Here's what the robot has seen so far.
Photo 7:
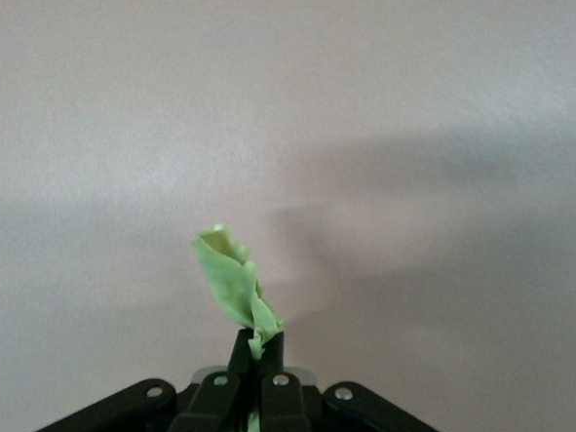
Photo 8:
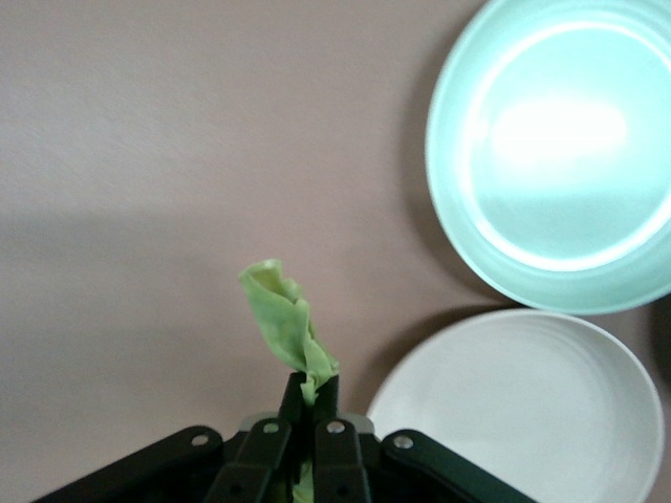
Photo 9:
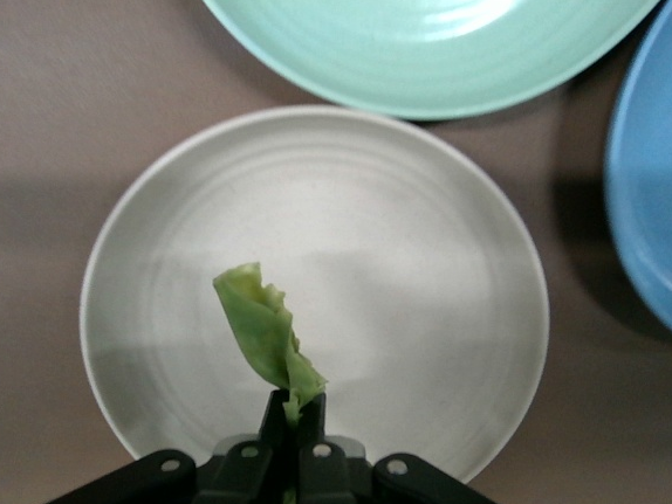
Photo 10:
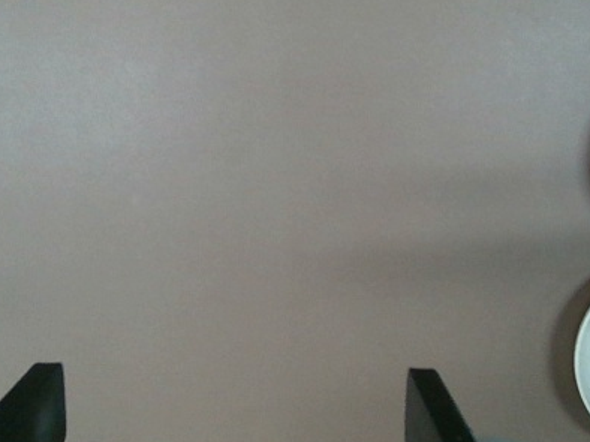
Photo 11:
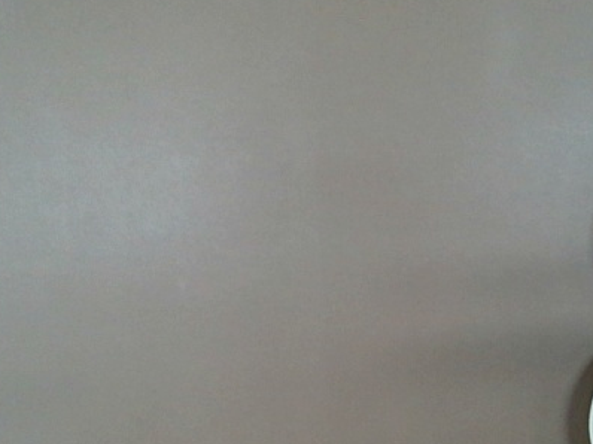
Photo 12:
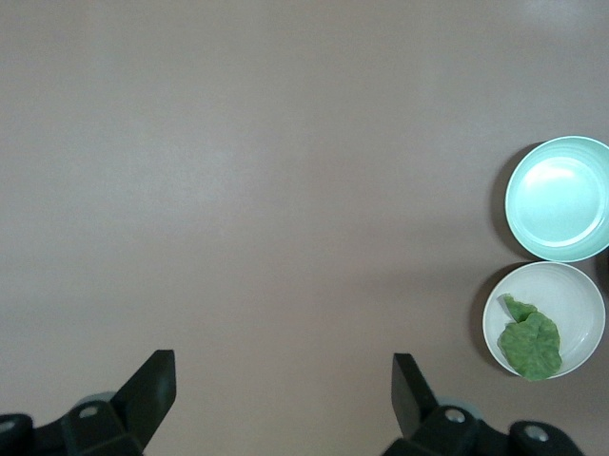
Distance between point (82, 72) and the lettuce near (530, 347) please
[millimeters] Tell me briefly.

~853 mm

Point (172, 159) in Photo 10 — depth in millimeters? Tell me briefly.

552 mm or so.

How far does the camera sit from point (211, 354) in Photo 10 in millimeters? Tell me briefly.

It's about 584 mm away.

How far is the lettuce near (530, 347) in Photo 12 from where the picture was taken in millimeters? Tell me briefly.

I'd estimate 606 mm.

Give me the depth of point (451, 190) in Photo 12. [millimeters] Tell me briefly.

The camera is 597 mm from point (451, 190) in Photo 12.

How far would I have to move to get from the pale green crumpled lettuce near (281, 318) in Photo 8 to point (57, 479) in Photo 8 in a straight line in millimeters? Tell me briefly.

Close to 257 mm.

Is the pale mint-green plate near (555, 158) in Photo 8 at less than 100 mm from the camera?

Nope

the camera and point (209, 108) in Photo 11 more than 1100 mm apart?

Nope

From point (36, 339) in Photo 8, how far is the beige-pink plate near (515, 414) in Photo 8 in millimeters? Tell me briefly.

I get 323 mm.

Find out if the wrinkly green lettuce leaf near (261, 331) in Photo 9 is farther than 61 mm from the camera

Yep

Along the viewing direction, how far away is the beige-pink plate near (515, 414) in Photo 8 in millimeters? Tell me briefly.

That's 277 mm.

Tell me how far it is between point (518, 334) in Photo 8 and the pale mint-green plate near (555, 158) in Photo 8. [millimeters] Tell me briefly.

It comes to 112 mm.

